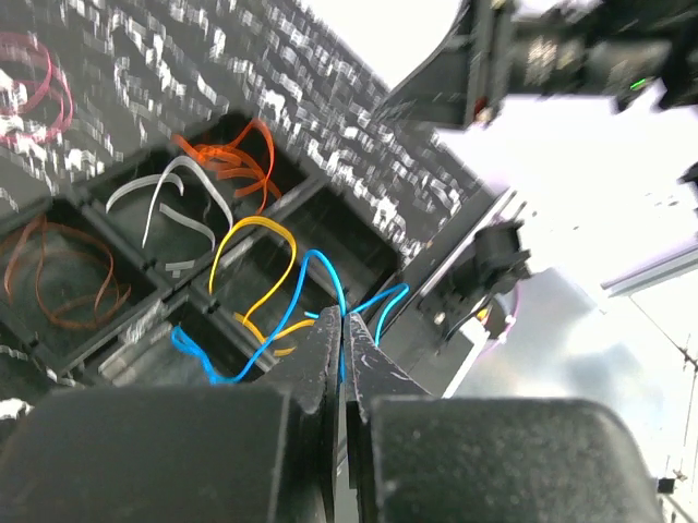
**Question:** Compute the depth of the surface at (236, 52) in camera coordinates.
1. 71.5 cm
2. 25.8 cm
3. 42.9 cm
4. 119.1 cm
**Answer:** 1.

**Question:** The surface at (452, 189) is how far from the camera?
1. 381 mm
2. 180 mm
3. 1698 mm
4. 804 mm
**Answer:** 4.

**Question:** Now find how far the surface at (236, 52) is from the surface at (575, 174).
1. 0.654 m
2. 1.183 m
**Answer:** 1.

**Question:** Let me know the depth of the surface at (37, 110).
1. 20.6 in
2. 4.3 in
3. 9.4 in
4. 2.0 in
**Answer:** 1.

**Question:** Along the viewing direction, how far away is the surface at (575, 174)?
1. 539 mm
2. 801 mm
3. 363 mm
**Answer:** 2.

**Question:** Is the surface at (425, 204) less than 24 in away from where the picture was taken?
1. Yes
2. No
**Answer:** 2.

